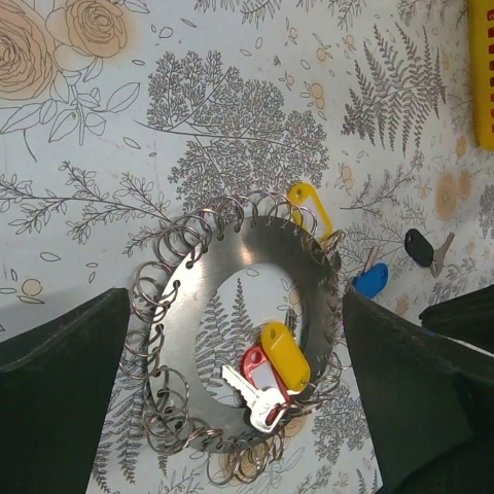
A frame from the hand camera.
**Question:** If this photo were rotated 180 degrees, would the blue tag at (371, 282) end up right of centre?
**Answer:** no

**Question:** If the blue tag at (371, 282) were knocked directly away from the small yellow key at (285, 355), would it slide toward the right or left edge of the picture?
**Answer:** right

